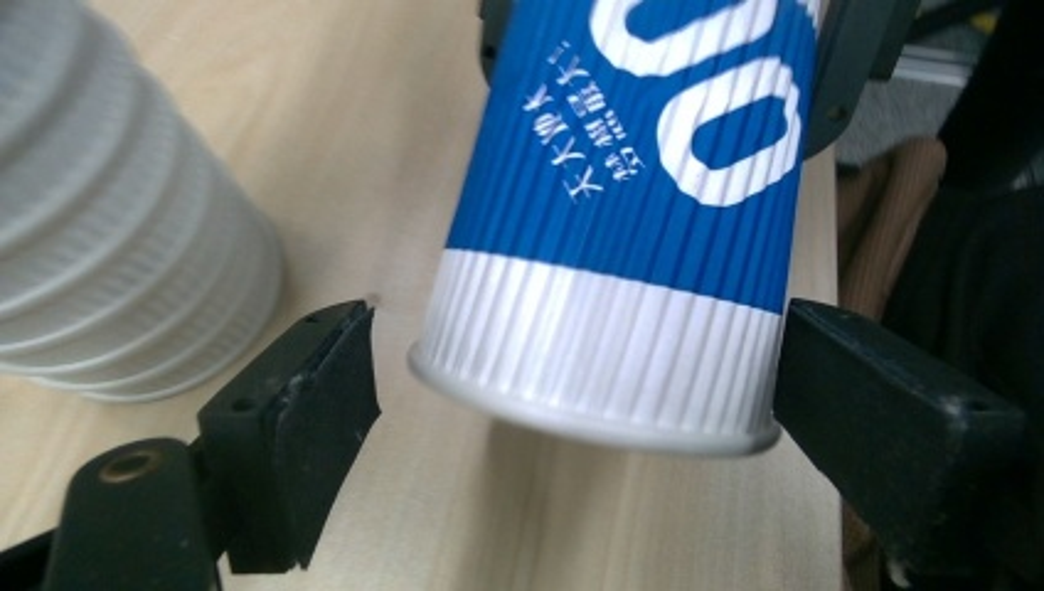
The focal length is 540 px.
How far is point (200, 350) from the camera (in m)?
0.154
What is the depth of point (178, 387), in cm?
16.0
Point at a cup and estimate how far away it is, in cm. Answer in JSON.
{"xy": [604, 326], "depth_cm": 7.9}
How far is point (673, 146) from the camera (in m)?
0.081
